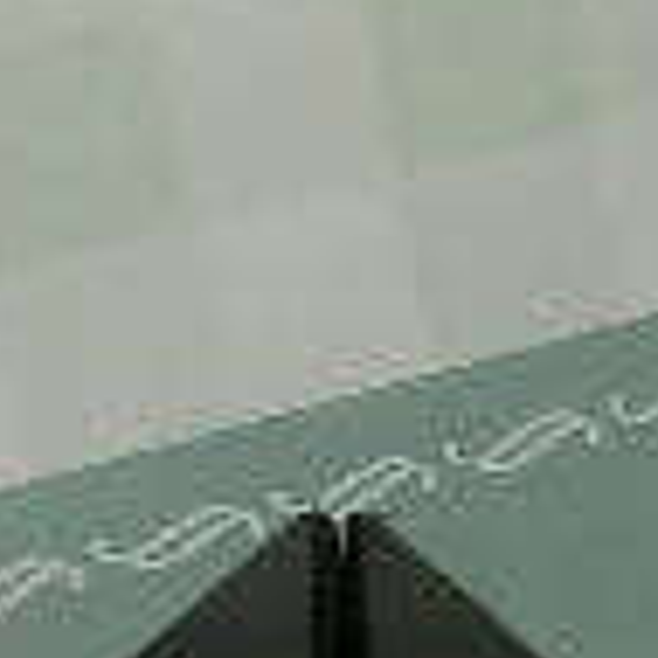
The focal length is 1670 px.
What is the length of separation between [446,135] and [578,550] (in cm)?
8.8

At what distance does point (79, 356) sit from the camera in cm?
30.3

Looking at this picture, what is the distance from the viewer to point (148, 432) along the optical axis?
1.014 feet

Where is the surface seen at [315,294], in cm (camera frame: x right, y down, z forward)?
(-0.3, -0.6, 31.1)

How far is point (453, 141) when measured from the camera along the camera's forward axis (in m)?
0.312

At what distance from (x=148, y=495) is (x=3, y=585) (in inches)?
1.23

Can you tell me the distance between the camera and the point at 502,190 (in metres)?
0.316

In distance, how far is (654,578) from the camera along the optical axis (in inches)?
13.32

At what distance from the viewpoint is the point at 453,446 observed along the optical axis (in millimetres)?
323

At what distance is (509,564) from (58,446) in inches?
3.63

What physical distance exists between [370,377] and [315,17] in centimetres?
6.8

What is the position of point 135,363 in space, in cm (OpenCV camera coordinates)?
(-3.5, 0.6, 30.6)

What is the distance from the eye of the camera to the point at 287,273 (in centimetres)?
30.9

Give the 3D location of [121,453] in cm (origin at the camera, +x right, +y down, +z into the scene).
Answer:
(-3.8, 2.3, 30.9)

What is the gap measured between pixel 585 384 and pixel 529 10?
7.4cm

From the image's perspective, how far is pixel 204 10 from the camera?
296mm

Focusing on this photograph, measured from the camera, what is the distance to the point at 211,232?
0.305 m

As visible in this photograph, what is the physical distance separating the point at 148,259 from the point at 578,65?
8.9 cm
